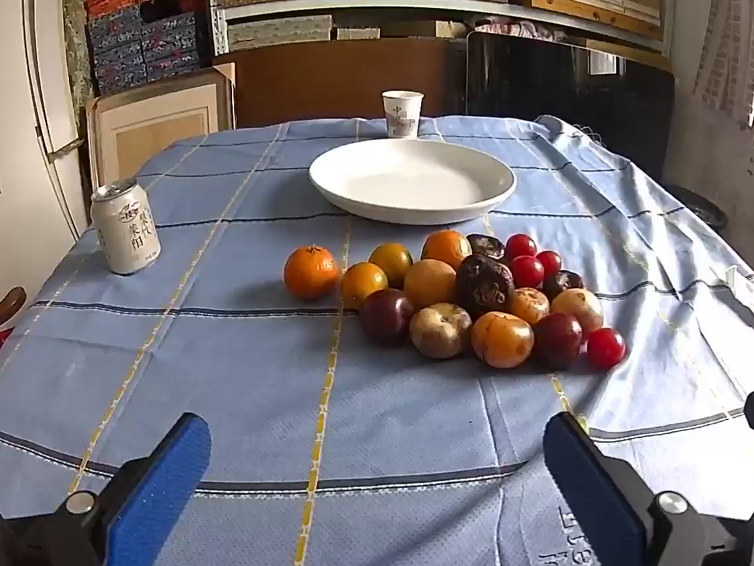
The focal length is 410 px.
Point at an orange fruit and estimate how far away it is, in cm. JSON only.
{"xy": [310, 275], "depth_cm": 32.9}
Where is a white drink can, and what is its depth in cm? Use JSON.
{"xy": [122, 218], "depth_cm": 34.5}
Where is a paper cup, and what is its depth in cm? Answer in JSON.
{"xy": [402, 104], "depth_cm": 65.0}
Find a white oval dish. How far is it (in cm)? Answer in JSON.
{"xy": [416, 182], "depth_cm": 53.2}
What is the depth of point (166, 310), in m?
0.34
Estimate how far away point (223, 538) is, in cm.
17.4
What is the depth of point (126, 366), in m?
0.28
